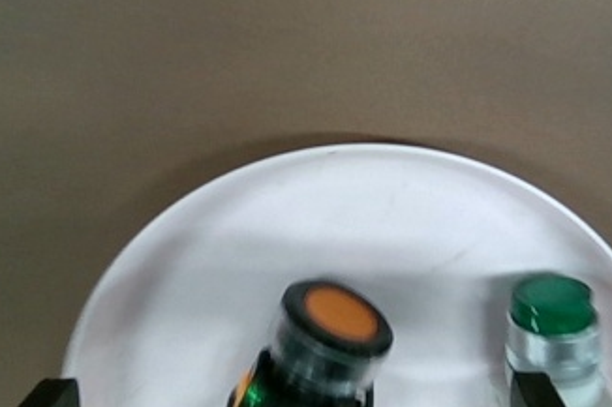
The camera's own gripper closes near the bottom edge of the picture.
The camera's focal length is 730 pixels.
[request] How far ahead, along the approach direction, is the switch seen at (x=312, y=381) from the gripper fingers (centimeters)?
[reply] 3 centimeters
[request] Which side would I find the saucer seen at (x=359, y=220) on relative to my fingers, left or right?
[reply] right
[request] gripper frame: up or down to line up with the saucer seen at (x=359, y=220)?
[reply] up
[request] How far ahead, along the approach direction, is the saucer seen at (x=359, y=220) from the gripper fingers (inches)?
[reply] 2 inches
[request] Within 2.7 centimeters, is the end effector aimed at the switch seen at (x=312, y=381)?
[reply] yes
